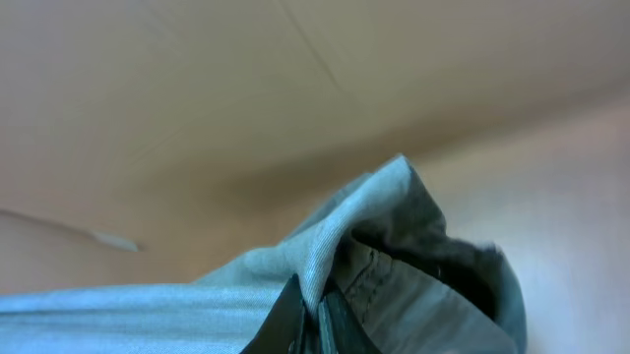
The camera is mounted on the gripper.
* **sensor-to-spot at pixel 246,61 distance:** 45.2 cm.
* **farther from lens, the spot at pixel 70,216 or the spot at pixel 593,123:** The spot at pixel 70,216.
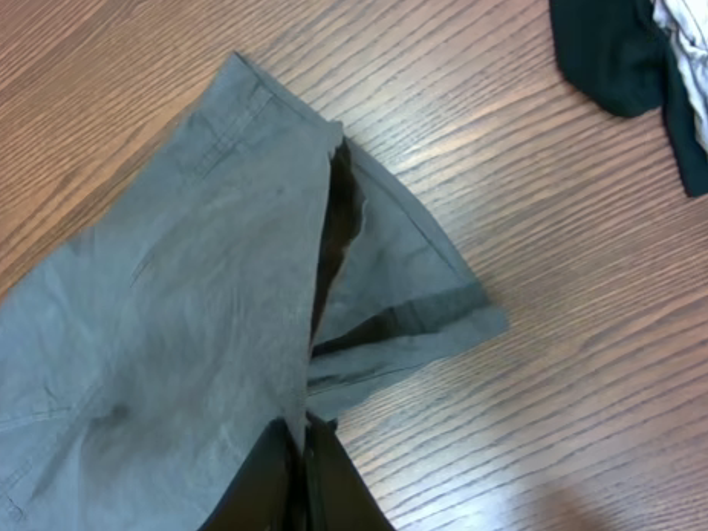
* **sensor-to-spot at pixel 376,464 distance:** 36.8 cm.
